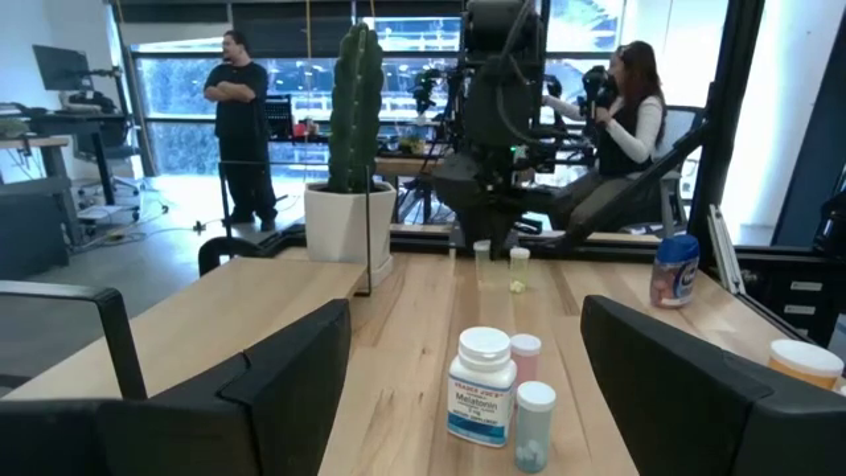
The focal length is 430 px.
Which of the gripper's sides, right or left, faces the white cap at [536, 394] from the wrist camera's view?
Answer: right
Would an arrow drawn from the gripper pointing toward the white cap at [536, 394] aim to the left or right?
Answer: right
